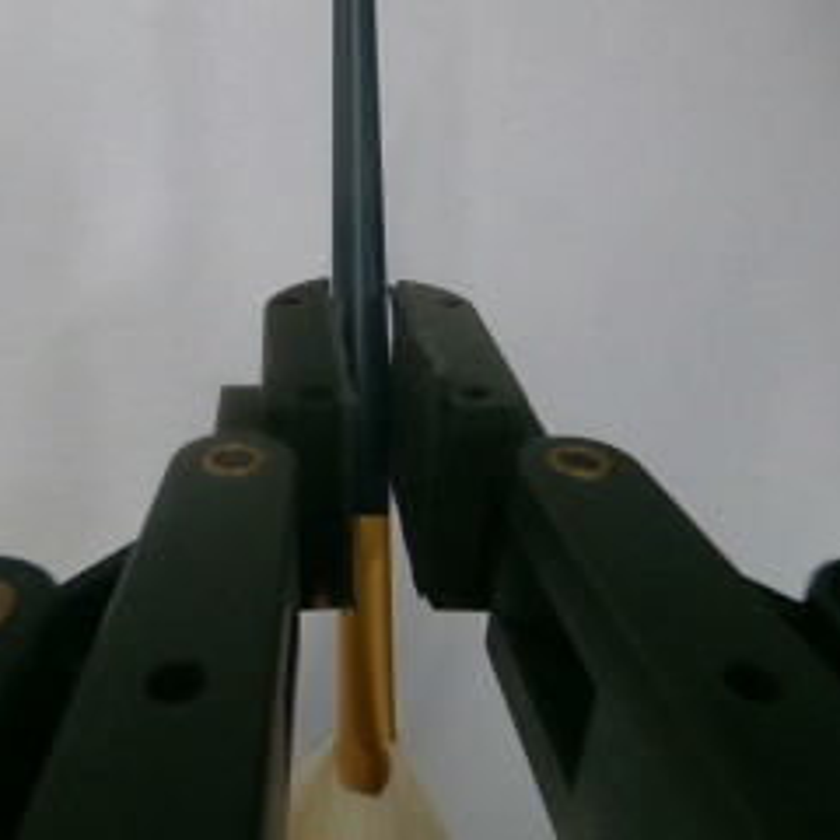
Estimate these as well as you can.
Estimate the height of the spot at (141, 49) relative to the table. 0 millimeters
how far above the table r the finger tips 62 millimeters
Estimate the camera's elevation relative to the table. 163 millimeters
